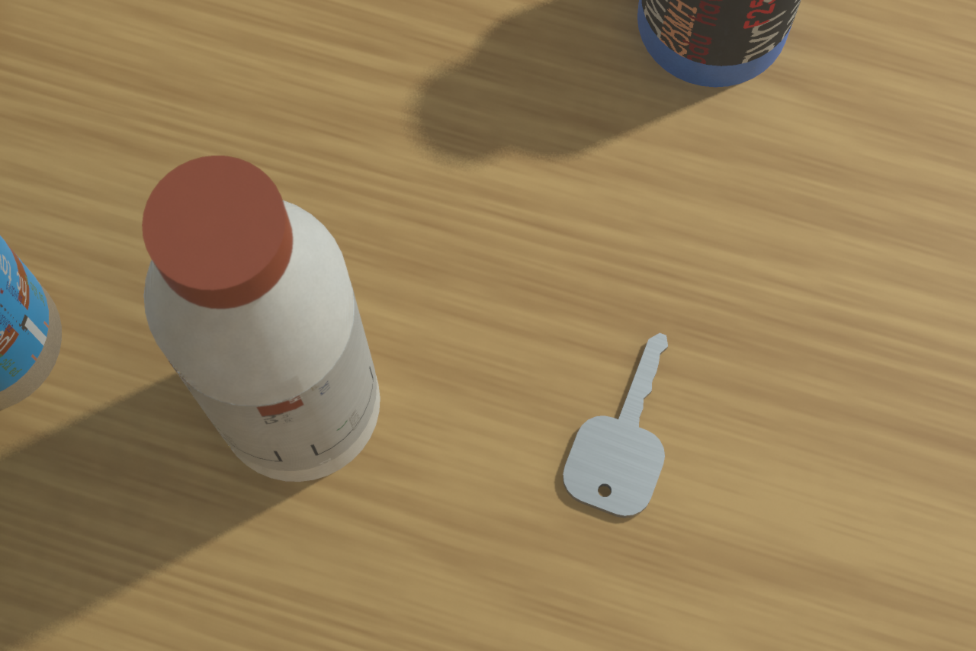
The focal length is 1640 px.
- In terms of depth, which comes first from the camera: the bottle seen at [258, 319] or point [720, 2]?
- The bottle seen at [258, 319], I think.
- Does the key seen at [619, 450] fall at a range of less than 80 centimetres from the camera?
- Yes
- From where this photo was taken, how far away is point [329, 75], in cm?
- The depth is 51.7 centimetres.
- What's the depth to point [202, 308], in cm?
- I'd estimate 35.6 centimetres.
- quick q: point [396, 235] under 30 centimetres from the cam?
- No
